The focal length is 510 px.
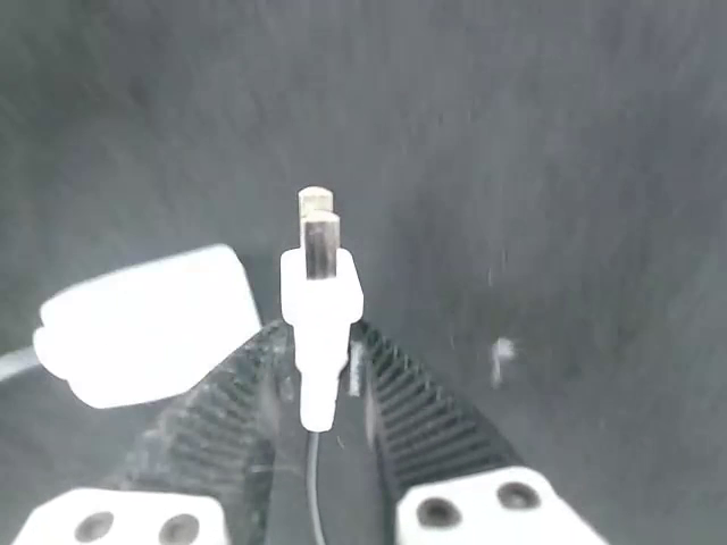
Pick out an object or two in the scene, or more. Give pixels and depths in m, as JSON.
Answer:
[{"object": "white outlet socket", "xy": [149, 323], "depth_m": 0.144}, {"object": "white two-prong plug", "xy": [320, 299], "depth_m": 0.114}]

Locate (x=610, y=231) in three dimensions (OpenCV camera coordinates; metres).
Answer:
(0.079, -0.011, 0.162)

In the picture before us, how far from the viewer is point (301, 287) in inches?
4.58

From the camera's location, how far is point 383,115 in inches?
5.75

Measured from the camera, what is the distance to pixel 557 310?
6.52 inches

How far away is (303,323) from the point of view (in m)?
0.12

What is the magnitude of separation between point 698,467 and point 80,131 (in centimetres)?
23.0

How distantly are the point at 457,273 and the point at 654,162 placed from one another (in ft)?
0.23

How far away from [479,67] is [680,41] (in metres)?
0.06

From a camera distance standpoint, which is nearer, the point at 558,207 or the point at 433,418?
the point at 433,418

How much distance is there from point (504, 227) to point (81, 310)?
124 millimetres

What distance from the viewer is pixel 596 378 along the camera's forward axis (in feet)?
0.57

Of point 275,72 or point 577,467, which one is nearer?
point 275,72

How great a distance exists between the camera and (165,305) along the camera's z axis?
0.14 m

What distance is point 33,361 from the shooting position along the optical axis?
15.0cm

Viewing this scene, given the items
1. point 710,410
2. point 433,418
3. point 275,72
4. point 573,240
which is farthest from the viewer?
point 710,410

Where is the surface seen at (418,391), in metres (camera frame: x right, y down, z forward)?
(0.012, 0.025, 0.101)

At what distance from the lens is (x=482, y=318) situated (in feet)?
0.54
